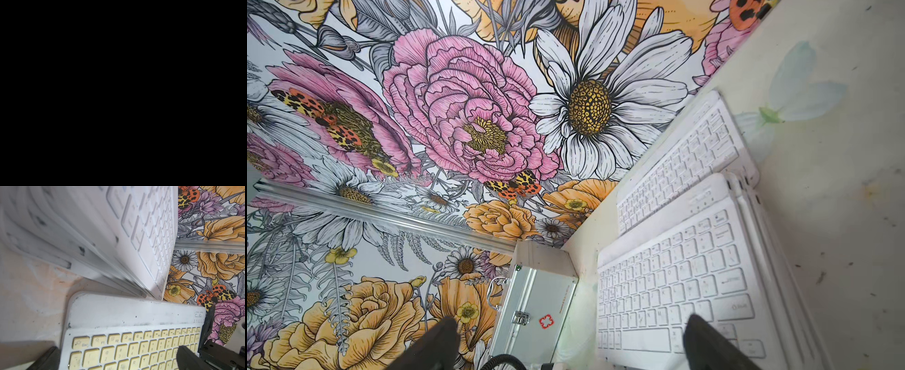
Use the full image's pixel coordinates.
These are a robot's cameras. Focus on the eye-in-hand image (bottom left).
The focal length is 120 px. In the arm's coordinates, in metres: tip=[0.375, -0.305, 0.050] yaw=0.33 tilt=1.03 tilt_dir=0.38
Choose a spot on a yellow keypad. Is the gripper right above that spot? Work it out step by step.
Yellow keypad: at (130, 360)
Where the gripper would land: (90, 336)
Error right in the image ≈ 0.034 m
Error up in the image ≈ -0.052 m
Image right, in the arm's axes = (cos(yaw), sin(yaw)) = (cos(0.33), sin(0.33)) = (0.946, 0.324)
Image up, in the arm's axes = (-sin(yaw), cos(yaw)) = (-0.324, 0.946)
Move = error right * image right + error up * image up = 0.034 * (0.946, 0.324) + (-0.052) * (-0.324, 0.946) = (0.049, -0.038) m
Goal = tip + move = (0.375, -0.305) + (0.049, -0.038) = (0.424, -0.343) m
Distance to move = sqrt(0.049^2 + (-0.038)^2) = 0.062 m
Lined up (within 0.02 m)? 0.062 >= 0.02, so no
